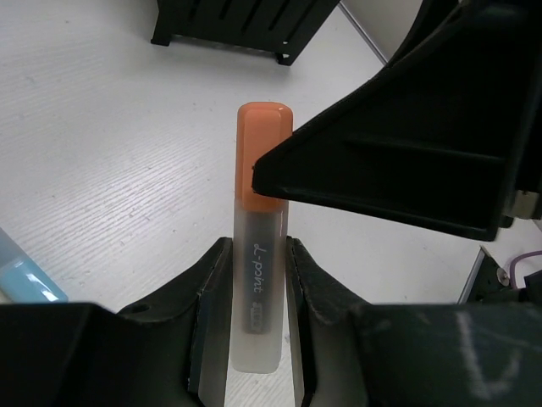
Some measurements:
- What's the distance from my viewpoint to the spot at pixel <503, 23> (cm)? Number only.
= 9.1
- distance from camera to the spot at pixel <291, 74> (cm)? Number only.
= 45.3
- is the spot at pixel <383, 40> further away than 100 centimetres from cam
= Nope.
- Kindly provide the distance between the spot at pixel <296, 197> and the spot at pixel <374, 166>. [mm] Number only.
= 28
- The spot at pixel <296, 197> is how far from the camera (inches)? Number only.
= 4.6
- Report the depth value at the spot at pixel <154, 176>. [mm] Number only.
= 307
